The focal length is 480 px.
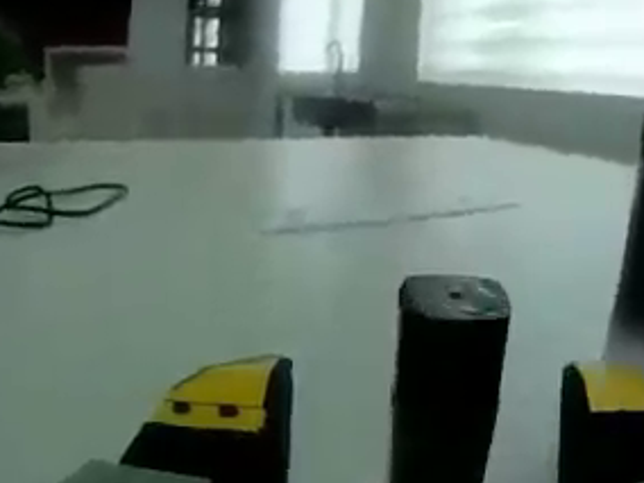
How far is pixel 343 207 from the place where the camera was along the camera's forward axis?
50.8 cm

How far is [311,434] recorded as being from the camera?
0.177 meters

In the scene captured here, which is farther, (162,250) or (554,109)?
(554,109)

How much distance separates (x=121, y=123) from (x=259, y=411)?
1218 millimetres

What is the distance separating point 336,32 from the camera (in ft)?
9.300

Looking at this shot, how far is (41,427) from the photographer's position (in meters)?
0.163

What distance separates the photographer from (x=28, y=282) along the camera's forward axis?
292mm

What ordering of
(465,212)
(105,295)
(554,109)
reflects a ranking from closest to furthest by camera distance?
(105,295)
(465,212)
(554,109)

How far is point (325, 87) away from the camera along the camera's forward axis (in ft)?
9.954

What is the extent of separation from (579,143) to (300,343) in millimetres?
1435

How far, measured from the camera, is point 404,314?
0.319ft

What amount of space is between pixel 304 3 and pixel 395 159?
292.9 cm

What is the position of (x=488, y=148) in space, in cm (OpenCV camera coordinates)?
(36.4, -20.1, 99.6)

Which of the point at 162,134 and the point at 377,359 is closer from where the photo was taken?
the point at 377,359

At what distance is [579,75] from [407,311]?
5.068ft

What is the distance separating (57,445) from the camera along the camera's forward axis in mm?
155

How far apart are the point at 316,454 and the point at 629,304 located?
12.8 centimetres

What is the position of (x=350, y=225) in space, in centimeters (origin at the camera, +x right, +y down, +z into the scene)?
(2.6, -1.5, 44.8)

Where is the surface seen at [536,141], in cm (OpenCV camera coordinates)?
(74.5, -33.8, 153.5)

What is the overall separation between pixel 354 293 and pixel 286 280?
4.9cm

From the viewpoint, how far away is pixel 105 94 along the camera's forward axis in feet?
3.632

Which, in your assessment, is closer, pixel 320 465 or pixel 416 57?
pixel 320 465

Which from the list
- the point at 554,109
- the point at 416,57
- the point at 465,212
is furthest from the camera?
the point at 416,57
